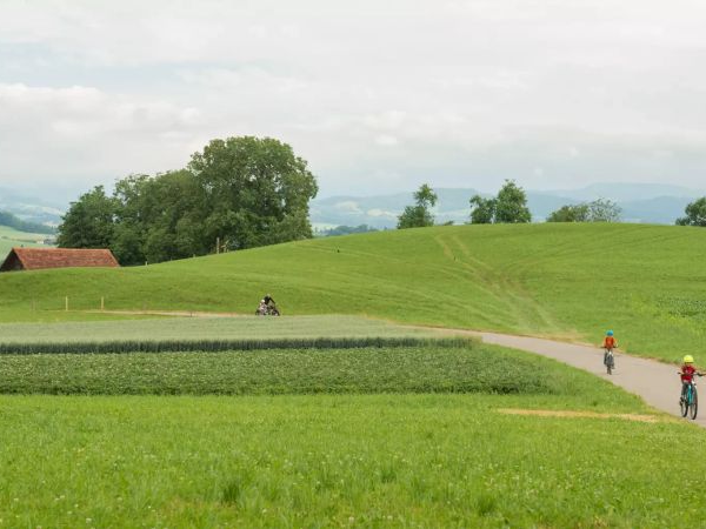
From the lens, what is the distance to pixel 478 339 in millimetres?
41390

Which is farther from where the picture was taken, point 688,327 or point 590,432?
point 688,327

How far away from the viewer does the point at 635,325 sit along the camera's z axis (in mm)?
55417

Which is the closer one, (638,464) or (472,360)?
(638,464)

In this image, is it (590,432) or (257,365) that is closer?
(590,432)

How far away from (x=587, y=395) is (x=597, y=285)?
161 feet

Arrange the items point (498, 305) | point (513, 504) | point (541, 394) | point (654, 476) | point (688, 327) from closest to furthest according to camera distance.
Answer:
point (513, 504), point (654, 476), point (541, 394), point (688, 327), point (498, 305)

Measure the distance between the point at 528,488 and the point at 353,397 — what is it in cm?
1479

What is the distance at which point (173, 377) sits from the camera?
2857 cm

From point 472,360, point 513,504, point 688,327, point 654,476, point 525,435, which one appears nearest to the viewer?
point 513,504

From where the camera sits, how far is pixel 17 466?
40.4 ft

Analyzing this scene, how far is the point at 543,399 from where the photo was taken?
26.6 m

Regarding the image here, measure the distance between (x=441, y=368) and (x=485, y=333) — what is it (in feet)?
76.4

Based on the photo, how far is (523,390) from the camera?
1094 inches

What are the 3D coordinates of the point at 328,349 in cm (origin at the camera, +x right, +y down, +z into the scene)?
(-99, 353, 3710)

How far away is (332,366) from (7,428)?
15.2 m

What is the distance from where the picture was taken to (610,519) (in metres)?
10.2

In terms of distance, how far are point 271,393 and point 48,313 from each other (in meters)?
38.7

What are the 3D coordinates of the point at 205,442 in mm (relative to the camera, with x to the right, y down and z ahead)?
(-2477, 2997, 15176)

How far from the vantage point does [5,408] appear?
21.6 m

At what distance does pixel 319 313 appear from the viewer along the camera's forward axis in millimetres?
63117

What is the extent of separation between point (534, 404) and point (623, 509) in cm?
1514

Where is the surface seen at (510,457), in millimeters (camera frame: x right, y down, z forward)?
(2498, 3079, 14160)
